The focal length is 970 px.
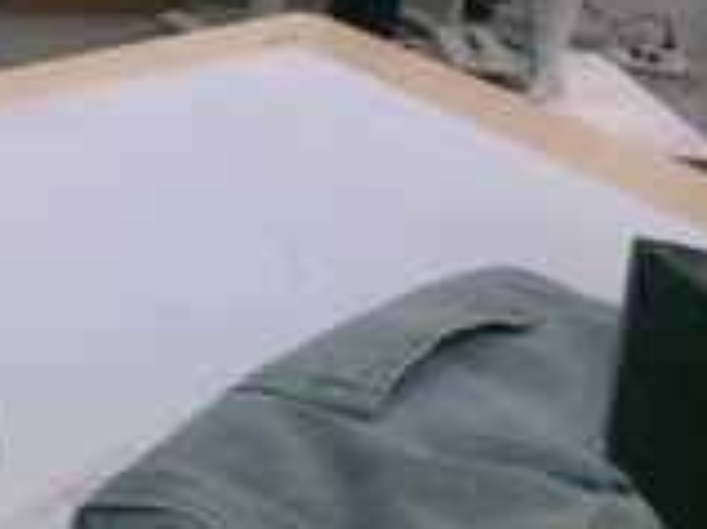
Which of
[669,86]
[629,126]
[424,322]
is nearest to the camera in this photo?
[424,322]

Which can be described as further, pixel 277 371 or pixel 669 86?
pixel 669 86

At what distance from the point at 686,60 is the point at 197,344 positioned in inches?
117.24

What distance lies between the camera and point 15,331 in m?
0.329

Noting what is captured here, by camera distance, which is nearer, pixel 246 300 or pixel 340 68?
pixel 246 300

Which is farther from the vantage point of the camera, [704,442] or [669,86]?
[669,86]

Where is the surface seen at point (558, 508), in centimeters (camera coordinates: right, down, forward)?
(4.6, 5.6, 22.9)

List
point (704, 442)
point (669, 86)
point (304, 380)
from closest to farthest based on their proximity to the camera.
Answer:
point (704, 442)
point (304, 380)
point (669, 86)

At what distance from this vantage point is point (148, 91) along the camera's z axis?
20.94 inches

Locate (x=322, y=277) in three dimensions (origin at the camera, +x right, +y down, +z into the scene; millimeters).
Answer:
(-14, 6, 401)

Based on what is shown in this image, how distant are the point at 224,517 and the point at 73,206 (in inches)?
8.97

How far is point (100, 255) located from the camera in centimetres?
38.1

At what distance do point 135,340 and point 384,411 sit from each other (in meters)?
0.123

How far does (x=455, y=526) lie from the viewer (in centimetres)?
22.0

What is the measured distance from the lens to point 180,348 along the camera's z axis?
34.1 cm

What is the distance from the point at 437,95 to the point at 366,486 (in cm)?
45.1

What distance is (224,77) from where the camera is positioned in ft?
1.866

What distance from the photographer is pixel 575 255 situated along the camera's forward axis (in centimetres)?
45.9

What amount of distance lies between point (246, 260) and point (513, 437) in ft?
0.574

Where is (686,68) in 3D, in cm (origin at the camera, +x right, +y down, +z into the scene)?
(92.5, -55.1, 290.8)

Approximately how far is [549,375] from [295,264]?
5.47 inches

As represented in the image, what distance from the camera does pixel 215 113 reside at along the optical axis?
1.709ft

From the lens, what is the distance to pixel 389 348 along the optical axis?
278 mm
